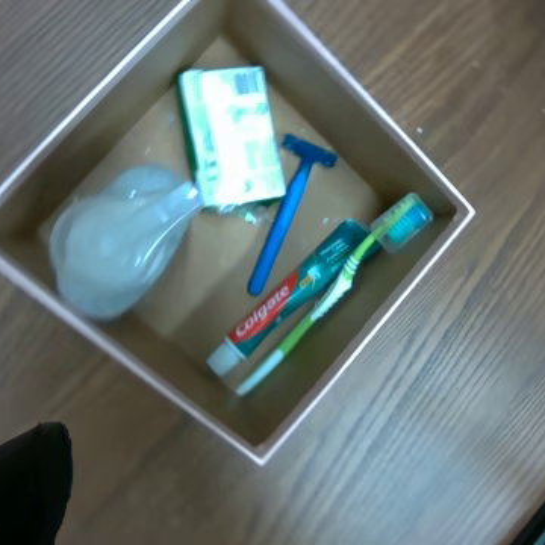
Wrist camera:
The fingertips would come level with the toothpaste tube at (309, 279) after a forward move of 235 mm.
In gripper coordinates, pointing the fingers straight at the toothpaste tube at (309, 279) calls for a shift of 5 mm to the left and 81 mm down.
